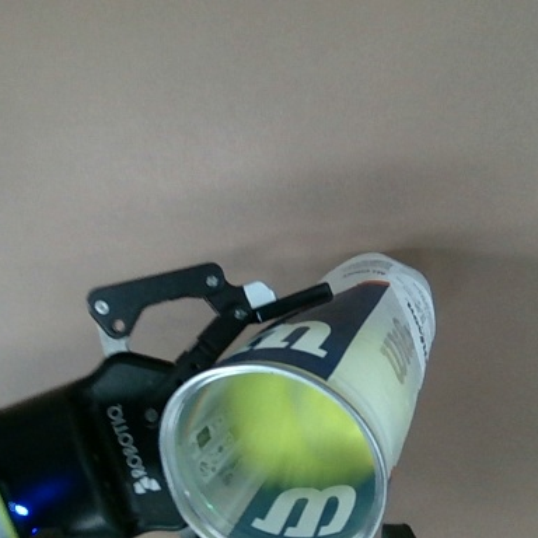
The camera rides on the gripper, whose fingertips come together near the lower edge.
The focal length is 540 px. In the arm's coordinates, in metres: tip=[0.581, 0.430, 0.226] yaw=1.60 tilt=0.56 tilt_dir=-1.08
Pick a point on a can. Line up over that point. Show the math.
Can: pixel (363, 364)
Spot straight below the gripper: (331, 413)
Gap right in the picture ≈ 0.018 m
Gap up in the picture ≈ 0.032 m
Picture right, in the arm's axes = (cos(yaw), sin(yaw)) = (cos(1.60), sin(1.60)) = (-0.029, 1.000)
Picture up, in the arm's axes = (-sin(yaw), cos(yaw)) = (-1.000, -0.029)
Move = gap right · picture right + gap up · picture up = 0.018 · (-0.029, 1.000) + 0.032 · (-1.000, -0.029) = (-0.033, 0.017) m
New position = tip + move = (0.581, 0.430) + (-0.033, 0.017) = (0.548, 0.447) m
Distance to move = √((-0.033)² + 0.017²) = 0.037 m
Lined up before moving (within 0.02 m)? 0.037 ≥ 0.02, so no
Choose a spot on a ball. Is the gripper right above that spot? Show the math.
Ball: pixel (285, 422)
Spot straight below the gripper: (331, 413)
Gap right in the picture ≈ -0.021 m
Gap up in the picture ≈ -0.008 m
Picture right, in the arm's axes = (cos(yaw), sin(yaw)) = (cos(1.60), sin(1.60)) = (-0.029, 1.000)
Picture up, in the arm's axes = (-sin(yaw), cos(yaw)) = (-1.000, -0.029)
Move = gap right · picture right + gap up · picture up = -0.021 · (-0.029, 1.000) + (-0.008) · (-1.000, -0.029) = (0.009, -0.021) m
New position = tip + move = (0.581, 0.430) + (0.009, -0.021) = (0.590, 0.409) m
Distance to move = √(0.009² + (-0.021)²) = 0.023 m
Lined up (within 0.02 m)? 0.023 ≥ 0.02, so no
